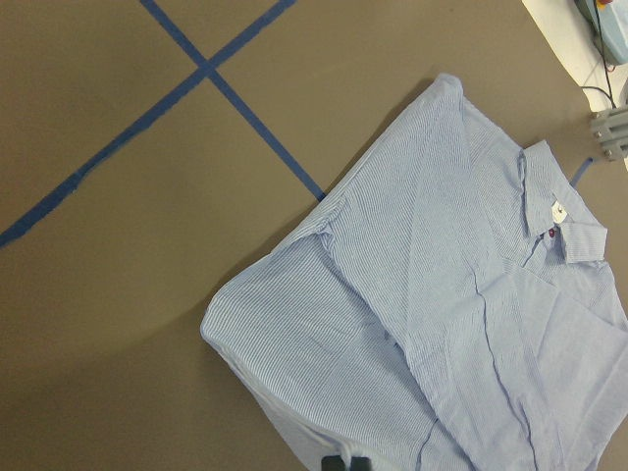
The distance from the camera to the spot at column 526, row 337 is 54cm.
In camera coordinates, the spot at column 26, row 207 has a depth of 32cm.
The camera depth at the spot at column 339, row 91 is 45cm.
distance from the spot at column 26, row 207 to the spot at column 339, row 91 is roughly 29cm
